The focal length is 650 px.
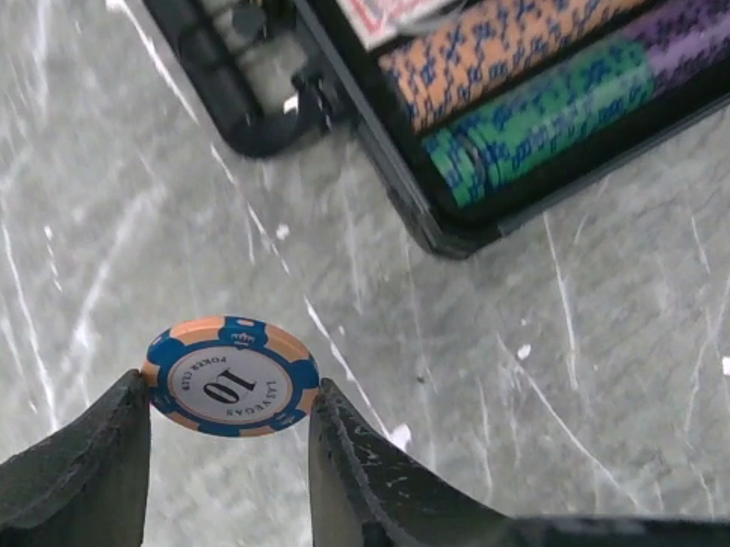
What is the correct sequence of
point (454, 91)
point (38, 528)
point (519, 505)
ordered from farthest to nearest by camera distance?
point (519, 505), point (454, 91), point (38, 528)

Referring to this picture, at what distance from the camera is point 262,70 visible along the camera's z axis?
1.172ft

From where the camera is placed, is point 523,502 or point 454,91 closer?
point 454,91

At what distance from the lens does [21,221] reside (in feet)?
1.100

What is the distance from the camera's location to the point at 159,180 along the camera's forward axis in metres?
0.346

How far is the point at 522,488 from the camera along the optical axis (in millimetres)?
351

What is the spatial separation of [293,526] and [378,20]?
10.41 inches

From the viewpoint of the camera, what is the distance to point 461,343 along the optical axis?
1.167ft

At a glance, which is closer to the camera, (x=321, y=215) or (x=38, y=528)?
(x=38, y=528)

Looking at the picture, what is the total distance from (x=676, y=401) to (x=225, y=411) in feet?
0.966

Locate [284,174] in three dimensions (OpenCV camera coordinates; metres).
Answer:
(-0.044, -0.053, 0.355)

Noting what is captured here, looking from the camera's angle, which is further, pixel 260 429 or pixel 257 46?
pixel 257 46

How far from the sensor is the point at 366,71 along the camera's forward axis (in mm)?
321

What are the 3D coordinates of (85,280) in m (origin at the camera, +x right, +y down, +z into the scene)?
(-0.151, 0.003, 0.336)

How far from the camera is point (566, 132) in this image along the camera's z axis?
32.9cm

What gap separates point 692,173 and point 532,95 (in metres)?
0.113

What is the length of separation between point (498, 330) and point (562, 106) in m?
0.115

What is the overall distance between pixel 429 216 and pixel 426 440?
12.0 centimetres

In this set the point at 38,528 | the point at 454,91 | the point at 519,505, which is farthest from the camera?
the point at 519,505

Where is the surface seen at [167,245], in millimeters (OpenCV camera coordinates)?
(-107, -15, 343)

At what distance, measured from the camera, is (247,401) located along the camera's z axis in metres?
0.144

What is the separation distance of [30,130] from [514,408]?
302 millimetres

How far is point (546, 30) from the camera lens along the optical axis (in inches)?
13.08
